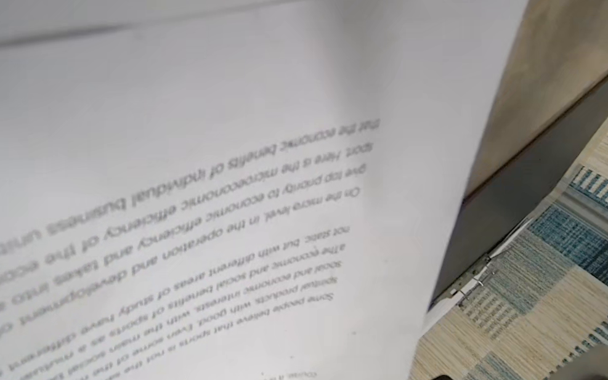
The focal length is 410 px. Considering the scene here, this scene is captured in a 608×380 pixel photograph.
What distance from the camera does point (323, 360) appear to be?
15.3 centimetres

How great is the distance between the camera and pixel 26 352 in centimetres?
7.0

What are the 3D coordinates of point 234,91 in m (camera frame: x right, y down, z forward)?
(-0.013, -0.016, 0.073)

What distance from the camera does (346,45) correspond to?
0.277 ft

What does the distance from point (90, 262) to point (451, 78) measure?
0.09m

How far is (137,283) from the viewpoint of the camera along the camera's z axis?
0.08 metres

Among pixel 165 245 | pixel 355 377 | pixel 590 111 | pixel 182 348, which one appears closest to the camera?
pixel 165 245

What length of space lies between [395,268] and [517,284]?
2.812 ft

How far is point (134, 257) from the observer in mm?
79

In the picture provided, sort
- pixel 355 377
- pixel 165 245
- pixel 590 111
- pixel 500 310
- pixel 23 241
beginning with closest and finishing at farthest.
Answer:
pixel 23 241 → pixel 165 245 → pixel 355 377 → pixel 590 111 → pixel 500 310

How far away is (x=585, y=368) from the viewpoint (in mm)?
174

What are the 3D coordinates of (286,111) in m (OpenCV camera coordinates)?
(-0.004, -0.014, 0.084)

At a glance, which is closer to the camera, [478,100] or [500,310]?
[478,100]

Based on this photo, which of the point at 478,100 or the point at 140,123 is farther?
the point at 478,100

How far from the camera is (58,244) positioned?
6.4cm

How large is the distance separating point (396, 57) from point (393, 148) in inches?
0.89

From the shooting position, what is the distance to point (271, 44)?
2.85 inches

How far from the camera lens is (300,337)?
0.459 feet

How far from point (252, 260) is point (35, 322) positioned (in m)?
0.05

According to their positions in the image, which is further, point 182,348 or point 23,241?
point 182,348

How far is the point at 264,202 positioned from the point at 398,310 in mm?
87

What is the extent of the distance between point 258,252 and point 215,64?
0.165ft

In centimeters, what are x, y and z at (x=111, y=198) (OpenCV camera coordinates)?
(-3.4, 0.1, 6.8)
